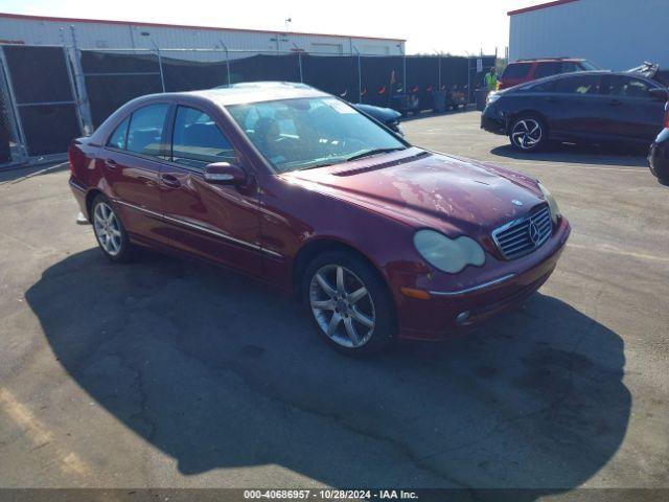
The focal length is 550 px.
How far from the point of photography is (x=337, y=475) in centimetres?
259

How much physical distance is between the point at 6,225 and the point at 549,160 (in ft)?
28.2

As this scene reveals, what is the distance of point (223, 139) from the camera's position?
409 cm

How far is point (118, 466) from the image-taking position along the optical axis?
272 cm

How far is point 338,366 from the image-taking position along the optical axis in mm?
3508

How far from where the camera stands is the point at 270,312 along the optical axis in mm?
4312

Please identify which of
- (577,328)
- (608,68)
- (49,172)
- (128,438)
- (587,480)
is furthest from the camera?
(608,68)

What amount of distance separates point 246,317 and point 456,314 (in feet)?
5.86

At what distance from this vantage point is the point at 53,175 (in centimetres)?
1097

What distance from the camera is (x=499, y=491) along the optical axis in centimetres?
244

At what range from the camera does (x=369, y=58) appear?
20.6m

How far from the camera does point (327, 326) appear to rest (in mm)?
3682

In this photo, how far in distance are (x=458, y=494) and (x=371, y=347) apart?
3.75 feet

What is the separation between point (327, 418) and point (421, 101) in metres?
21.5

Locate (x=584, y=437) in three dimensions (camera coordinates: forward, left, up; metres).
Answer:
(2.72, -1.24, -0.92)

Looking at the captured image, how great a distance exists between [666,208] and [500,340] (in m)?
4.03

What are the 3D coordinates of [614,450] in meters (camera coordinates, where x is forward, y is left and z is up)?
(2.63, -1.34, -0.95)

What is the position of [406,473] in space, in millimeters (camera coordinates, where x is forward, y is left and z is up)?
(2576, -335, -1040)

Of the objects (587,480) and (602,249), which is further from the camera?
(602,249)

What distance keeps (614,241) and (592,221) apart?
71cm

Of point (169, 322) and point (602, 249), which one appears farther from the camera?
point (602, 249)

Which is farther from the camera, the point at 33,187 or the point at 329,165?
the point at 33,187

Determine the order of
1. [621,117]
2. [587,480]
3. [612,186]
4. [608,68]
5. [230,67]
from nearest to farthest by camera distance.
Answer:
[587,480], [612,186], [621,117], [230,67], [608,68]
